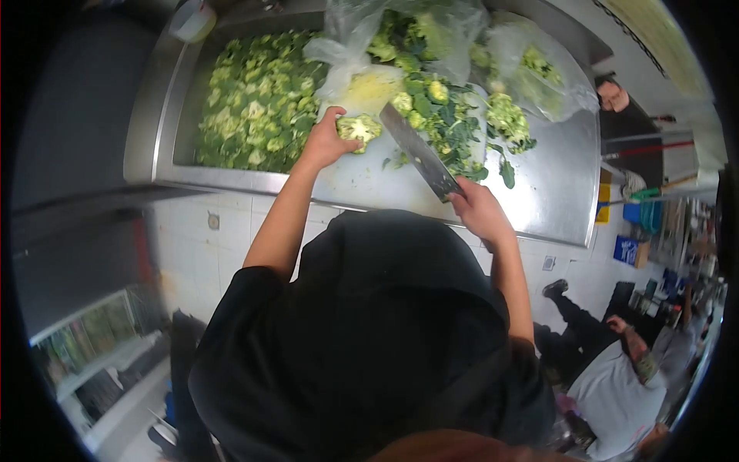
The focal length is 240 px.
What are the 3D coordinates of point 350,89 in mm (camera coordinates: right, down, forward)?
(-54, -309, 482)

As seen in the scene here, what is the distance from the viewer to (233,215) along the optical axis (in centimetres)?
138.3

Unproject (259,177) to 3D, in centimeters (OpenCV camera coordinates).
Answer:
(-28.5, -11.5, 53.9)

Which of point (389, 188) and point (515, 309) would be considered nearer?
point (515, 309)

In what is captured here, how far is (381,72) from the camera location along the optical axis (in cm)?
46.7

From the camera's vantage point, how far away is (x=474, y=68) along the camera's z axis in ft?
1.529

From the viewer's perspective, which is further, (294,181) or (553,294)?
(553,294)

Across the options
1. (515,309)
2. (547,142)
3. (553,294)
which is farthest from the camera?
(553,294)

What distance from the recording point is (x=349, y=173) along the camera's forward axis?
51.2cm

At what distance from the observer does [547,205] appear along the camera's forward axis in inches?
20.78

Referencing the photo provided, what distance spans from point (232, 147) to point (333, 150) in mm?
449

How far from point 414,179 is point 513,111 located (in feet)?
0.999

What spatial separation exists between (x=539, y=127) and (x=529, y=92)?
0.374 feet

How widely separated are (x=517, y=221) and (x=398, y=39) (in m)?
0.555

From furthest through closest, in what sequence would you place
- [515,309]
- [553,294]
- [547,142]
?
[553,294] > [547,142] > [515,309]

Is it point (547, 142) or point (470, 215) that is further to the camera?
point (547, 142)

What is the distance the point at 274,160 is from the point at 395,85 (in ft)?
1.316

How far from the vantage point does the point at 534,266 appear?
1409mm

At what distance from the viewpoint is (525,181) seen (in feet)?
1.709

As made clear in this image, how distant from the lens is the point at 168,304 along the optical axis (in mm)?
1575

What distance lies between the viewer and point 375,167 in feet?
1.662

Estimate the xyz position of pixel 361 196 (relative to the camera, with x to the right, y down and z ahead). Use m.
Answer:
(-0.025, -0.058, 0.517)

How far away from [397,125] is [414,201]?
0.186 metres
